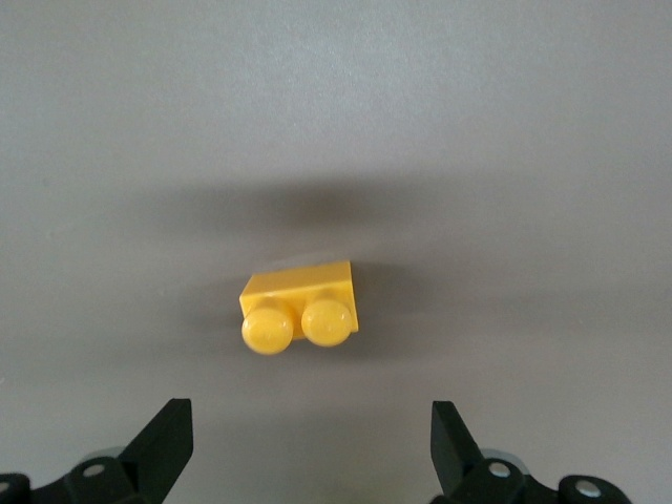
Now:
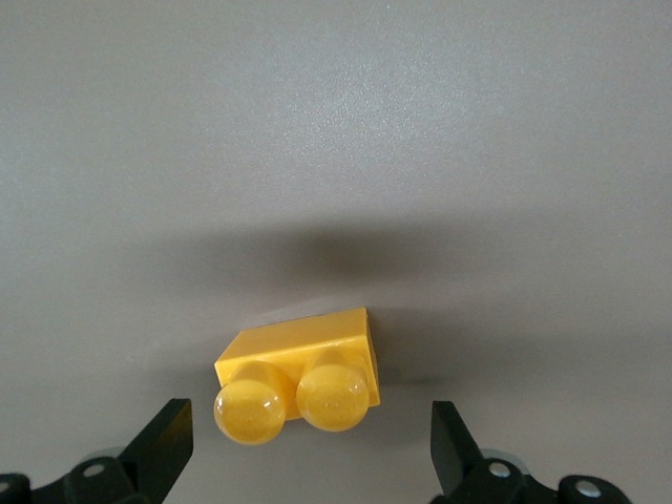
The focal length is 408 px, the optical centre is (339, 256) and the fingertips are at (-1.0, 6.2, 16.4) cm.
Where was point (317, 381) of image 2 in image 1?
[315, 311]
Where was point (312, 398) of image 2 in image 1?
[312, 323]
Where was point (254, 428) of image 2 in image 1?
[271, 342]
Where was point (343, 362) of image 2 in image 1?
[334, 298]
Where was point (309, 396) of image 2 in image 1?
[310, 321]
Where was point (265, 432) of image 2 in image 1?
[278, 344]
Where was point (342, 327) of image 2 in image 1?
[333, 274]
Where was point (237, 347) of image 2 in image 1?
[254, 285]
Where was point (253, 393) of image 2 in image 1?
[270, 318]
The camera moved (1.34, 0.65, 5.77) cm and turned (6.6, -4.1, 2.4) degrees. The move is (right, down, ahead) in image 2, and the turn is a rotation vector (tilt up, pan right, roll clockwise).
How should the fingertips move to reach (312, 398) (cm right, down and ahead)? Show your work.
Match in image 1: (312, 323)
Lens distortion: small
Without the rotation = (312, 323) rotated by (-6.6, 4.1, -2.4) degrees = (345, 373)
Parallax in x = 345 - 312 = 33 px
Pixels from centre = 345 - 339 = 6 px
Depth = (focal length * move right - pixels from centre * move ahead) / parallax = (408 * 1.34 - 6 * 5.77) / 33 = (546.72 - 34.62) / 33 = 512.1 / 33 = 15.5 cm
Right of the camera = (x - centre x) * depth / focal length = (312 - 339) * 15.5 / 408 = -1.0 cm
Down from the camera = (y - centre y) * depth / focal length = (398 - 256) * 15.5 / 408 = 5.4 cm
Offset = (right, down, depth) - fingertips = (-1.0, 5.4, 15.5) - (-1.0, 6.2, 16.4) = (0.0, -0.8, -0.9) cm
Would closing now pinch that exact spot? yes
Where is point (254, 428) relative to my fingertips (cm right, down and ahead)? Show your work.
Match in image 1: (271, 342)
Lens distortion: small
Without the rotation = (271, 342) rotated by (-6.6, 4.1, -2.4) degrees = (304, 394)
Parallax in x = 304 - 254 = 50 px
Pixels from centre = 304 - 339 = -35 px
Depth = (focal length * move right - pixels from centre * move ahead) / parallax = (408 * 1.34 - (-35) * 5.77) / 50 = (546.72 - (-201.95)) / 50 = 748.67 / 50 = 15.0 cm
Right of the camera = (x - centre x) * depth / focal length = (254 - 339) * 15.0 / 408 = -3.1 cm
Down from the camera = (y - centre y) * depth / focal length = (428 - 256) * 15.0 / 408 = 6.3 cm
Offset = (right, down, depth) - fingertips = (-3.1, 6.3, 15.0) - (-1.0, 6.2, 16.4) = (-2.1, 0.1, -1.4) cm
Would closing now pinch that exact spot? maybe
